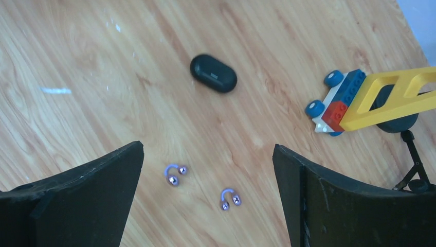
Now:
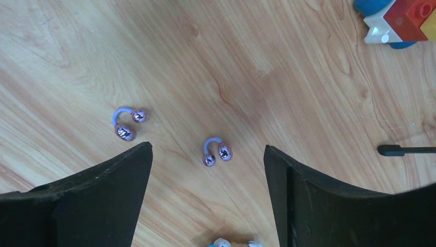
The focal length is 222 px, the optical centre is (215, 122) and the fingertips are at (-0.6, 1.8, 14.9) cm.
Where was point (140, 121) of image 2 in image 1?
[182, 173]
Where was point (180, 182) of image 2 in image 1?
[203, 226]
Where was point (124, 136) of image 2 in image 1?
[172, 182]
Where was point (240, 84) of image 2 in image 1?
[245, 154]
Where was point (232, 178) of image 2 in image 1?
[239, 224]
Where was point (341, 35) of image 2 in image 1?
[301, 128]
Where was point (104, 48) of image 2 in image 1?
[167, 126]
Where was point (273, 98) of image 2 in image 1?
[265, 163]
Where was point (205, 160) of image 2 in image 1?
[222, 205]
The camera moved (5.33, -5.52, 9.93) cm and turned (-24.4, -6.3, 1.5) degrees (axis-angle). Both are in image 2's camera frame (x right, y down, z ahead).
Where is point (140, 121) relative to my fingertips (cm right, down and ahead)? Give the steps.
Same point in image 1: (182, 173)
Lens distortion: small
With the camera's turn undone = (182, 173) rotated by (24.4, 6.3, -1.5) degrees = (207, 77)
Disparity in x = 207 - 140 = 67 px
Pixels from centre = 207 - 215 = -8 px
Depth = (focal length × move right - pixels from centre × move ahead) / disparity = (222 × 5.33 - (-8) × 9.93) / 67 = (1183.26 - (-79.44)) / 67 = 1262.7 / 67 = 18.8 cm
Right of the camera ≈ -6.5 cm
Down from the camera ≈ 0.0 cm
Offset = (right, down, depth) - fingertips = (-6.5, 0.0, 18.8) - (-0.6, 1.8, 14.9) = (-5.9, -1.8, 3.9) cm
Would the fingertips close on that exact spot? no
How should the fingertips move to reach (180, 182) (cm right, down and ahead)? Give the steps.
Same point in image 1: (203, 226)
Lens distortion: small
With the camera's turn undone = (203, 226) rotated by (24.4, 6.3, -1.5) degrees = (229, 125)
Disparity in y = 125 - 182 = -57 px
Pixels from centre = 125 - 122 = 3 px
Depth = (focal length × move down - pixels from centre × move ahead) / disparity = (222 × (-5.52) - 3 × 9.93) / (-57) = (-1225.44 - 29.79) / (-57) = -1255.23 / (-57) = 22.0 cm
Right of the camera = (x - centre x) × depth / focal length = (180 - 215) × 22.0 / 222 = -3.5 cm
Down from the camera = (y - centre y) × depth / focal length = (182 - 122) × 22.0 / 222 = 5.9 cm
Offset = (right, down, depth) - fingertips = (-3.5, 5.9, 22.0) - (-0.6, 1.8, 14.9) = (-2.9, 4.1, 7.1) cm
Would the fingertips close on that exact spot? no
